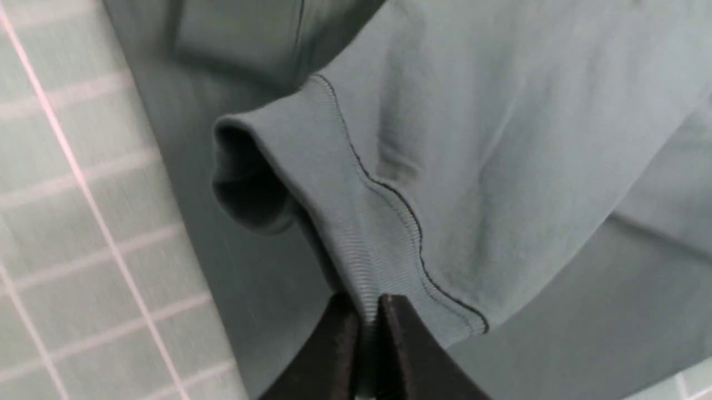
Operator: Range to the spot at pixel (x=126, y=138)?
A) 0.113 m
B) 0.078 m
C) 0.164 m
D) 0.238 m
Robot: D
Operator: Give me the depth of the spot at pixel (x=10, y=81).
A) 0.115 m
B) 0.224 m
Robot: B
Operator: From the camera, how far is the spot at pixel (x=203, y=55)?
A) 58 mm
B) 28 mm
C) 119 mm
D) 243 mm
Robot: D
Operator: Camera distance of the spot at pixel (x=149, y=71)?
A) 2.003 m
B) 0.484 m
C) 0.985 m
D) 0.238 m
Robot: D
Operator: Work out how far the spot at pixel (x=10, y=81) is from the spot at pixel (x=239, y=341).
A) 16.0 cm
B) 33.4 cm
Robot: A
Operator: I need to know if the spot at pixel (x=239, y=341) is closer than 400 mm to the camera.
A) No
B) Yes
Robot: B
